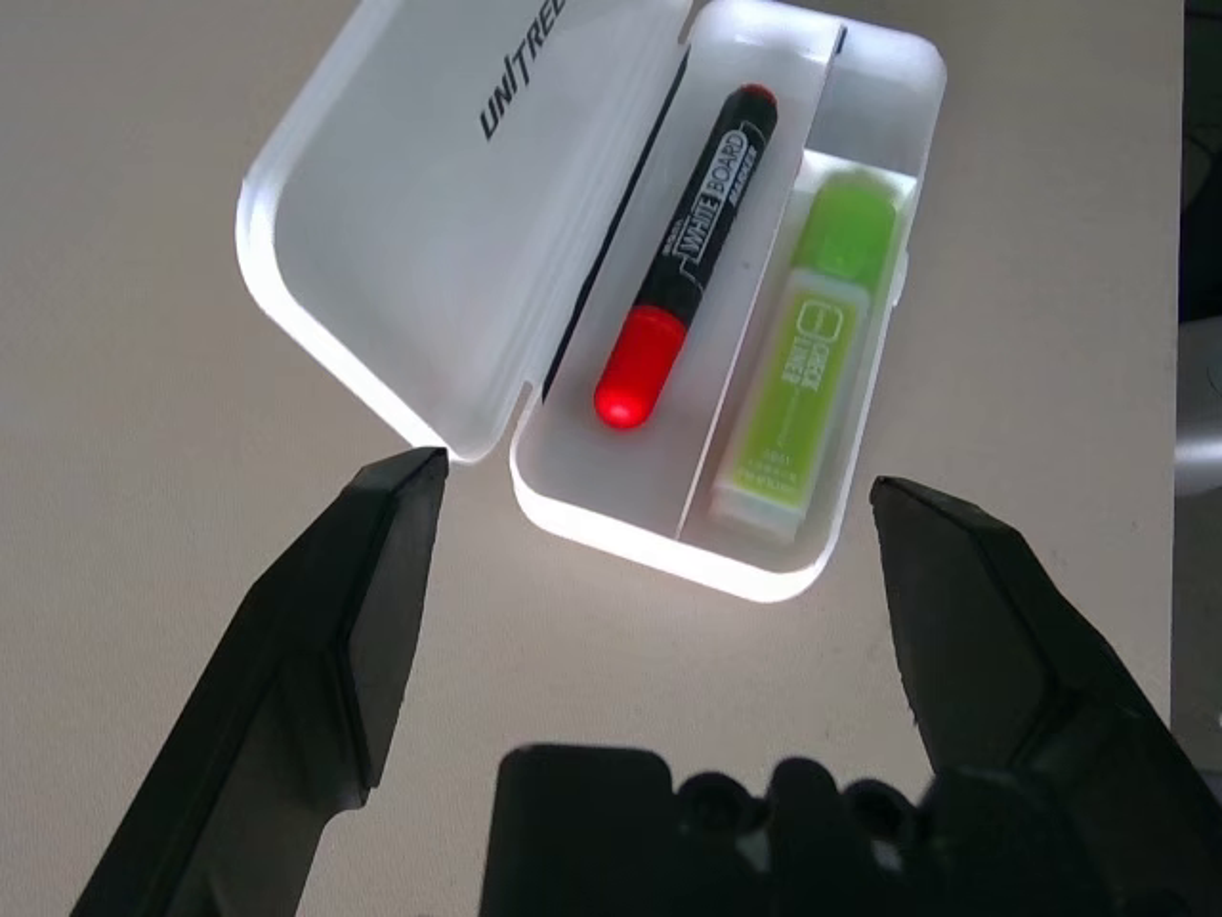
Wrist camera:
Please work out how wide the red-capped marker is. about 16 mm
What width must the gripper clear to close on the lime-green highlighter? about 24 mm
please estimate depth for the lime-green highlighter about 192 mm
